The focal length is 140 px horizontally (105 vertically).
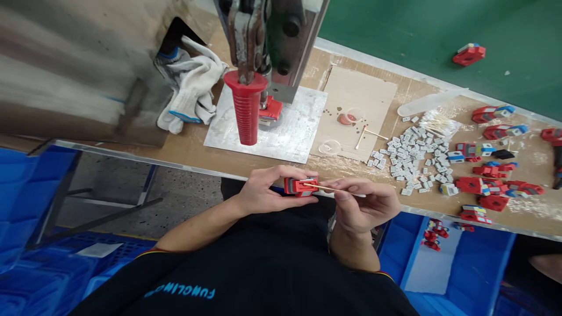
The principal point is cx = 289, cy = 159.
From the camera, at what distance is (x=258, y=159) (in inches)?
11.04

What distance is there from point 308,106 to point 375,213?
0.260 metres

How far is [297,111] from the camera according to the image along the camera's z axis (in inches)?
10.74

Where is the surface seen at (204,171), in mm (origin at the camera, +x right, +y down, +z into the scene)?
(-167, 32, 271)

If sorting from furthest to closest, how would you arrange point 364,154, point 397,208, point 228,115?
point 364,154 > point 228,115 > point 397,208

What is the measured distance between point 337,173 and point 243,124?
0.826 feet

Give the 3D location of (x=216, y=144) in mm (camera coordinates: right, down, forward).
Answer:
(-134, -35, 256)

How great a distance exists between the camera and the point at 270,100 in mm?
181

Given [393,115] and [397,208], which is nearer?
[397,208]

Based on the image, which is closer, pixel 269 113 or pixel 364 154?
pixel 269 113

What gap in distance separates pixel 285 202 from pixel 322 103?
25.4 centimetres

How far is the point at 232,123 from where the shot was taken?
0.844 feet

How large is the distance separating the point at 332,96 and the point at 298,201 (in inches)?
11.20

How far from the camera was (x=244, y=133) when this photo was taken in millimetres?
127

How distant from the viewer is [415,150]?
1.044ft

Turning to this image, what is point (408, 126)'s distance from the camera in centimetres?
32.1

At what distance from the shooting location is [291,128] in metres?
0.271

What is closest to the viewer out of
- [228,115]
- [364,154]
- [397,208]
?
[397,208]

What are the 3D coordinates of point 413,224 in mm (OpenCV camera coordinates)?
(452, 315, 498)

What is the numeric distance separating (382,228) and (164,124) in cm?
86.0

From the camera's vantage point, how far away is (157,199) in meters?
0.950

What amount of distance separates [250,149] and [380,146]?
0.940 feet

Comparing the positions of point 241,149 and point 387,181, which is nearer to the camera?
point 241,149
